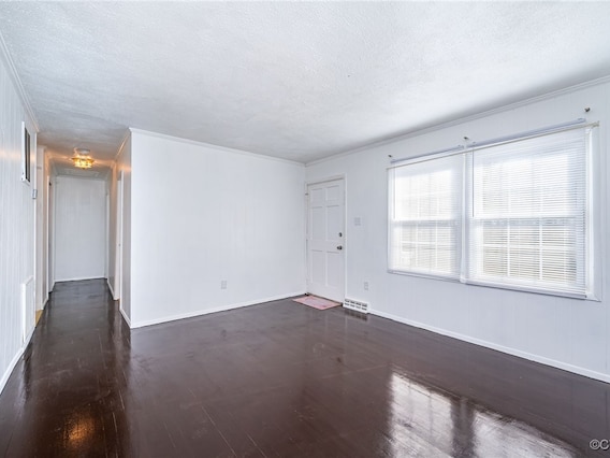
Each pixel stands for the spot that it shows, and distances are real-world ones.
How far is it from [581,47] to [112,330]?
517cm

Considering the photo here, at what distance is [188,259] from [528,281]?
401cm

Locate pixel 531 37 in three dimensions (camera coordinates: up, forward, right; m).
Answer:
(1.22, 1.95, 1.44)

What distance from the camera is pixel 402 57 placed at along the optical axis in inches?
86.6

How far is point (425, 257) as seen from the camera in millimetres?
3810

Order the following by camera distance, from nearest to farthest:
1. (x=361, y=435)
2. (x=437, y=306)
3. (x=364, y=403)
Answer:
(x=361, y=435), (x=364, y=403), (x=437, y=306)

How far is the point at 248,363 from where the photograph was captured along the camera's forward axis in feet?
9.43

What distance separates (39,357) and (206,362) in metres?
1.64

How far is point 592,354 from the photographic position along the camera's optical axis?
2.53 metres

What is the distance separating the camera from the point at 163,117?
3474 mm

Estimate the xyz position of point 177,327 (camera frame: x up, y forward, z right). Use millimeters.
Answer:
(-1217, 3924, -1570)

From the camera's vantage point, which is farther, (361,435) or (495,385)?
(495,385)

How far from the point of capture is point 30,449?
5.79ft

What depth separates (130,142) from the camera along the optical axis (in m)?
3.98

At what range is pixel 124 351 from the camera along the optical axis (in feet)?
10.5

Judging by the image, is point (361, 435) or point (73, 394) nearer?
point (361, 435)

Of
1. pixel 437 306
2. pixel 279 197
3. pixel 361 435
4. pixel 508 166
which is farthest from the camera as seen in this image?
pixel 279 197

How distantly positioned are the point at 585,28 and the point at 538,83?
0.74 metres

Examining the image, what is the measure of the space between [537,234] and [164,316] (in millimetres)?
4336

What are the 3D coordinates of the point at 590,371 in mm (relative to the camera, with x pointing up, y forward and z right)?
(-1186, 2541, 2381)

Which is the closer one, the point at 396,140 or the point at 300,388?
the point at 300,388

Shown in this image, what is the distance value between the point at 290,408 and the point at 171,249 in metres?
2.83

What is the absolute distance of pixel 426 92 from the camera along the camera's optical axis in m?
2.77
